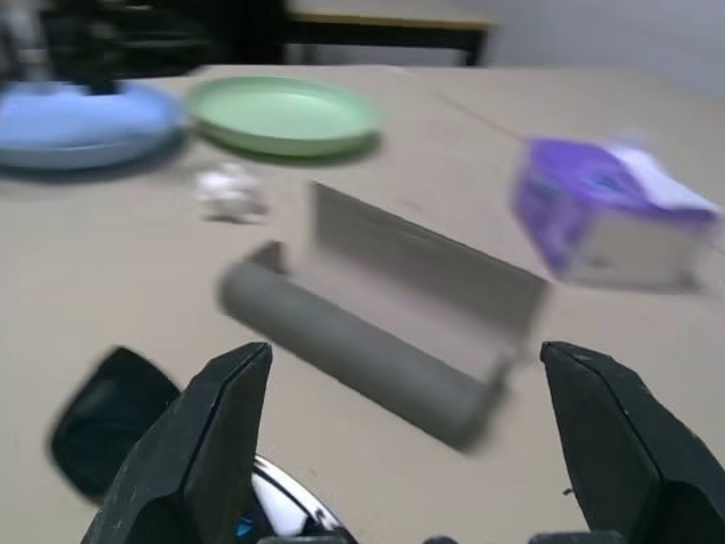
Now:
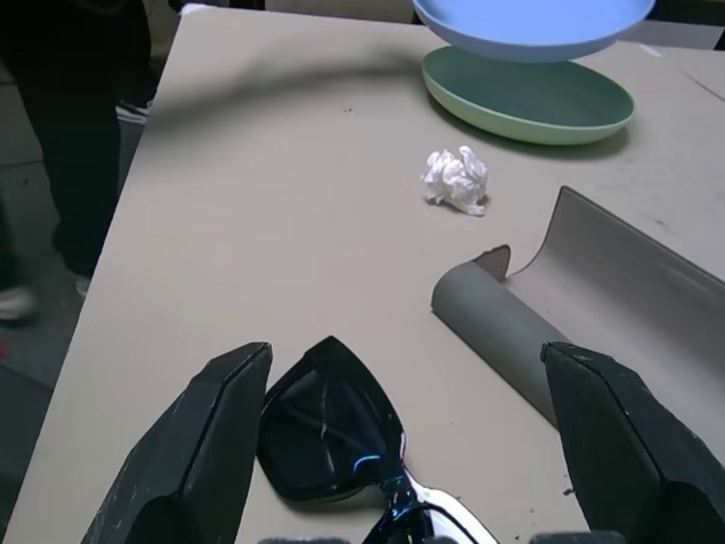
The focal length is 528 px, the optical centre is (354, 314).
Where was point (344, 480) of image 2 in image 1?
hidden
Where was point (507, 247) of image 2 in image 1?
[275, 242]
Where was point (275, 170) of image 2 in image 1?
[47, 210]
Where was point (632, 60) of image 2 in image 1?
[376, 82]
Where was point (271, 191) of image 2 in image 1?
[45, 230]
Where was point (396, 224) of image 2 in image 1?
[177, 241]
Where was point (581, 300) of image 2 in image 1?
[345, 274]
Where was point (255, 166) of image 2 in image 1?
[25, 209]
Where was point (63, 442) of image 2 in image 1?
out of view
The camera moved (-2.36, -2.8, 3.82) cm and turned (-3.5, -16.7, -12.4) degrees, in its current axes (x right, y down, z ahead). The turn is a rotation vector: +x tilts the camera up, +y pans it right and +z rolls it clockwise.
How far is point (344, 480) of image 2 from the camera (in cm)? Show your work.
In image 1: hidden, so can't triangulate
Estimated depth ~ 18.2 cm
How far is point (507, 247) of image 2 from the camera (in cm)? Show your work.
In image 1: (275, 242)
Lens distortion: small
Corrected for the turn = (275, 242) rotated by (3.5, 16.7, 12.4) degrees = (450, 210)
Disparity in x = 450 - 507 = -57 px
Pixels from centre = 450 - 354 = 96 px
Depth = (focal length * move right - pixels from centre * move ahead) / disparity = (528 * (-2.36) - 96 * 3.82) / (-57) = (-1246.08 - 366.72) / (-57) = -1612.8 / (-57) = 28.3 cm
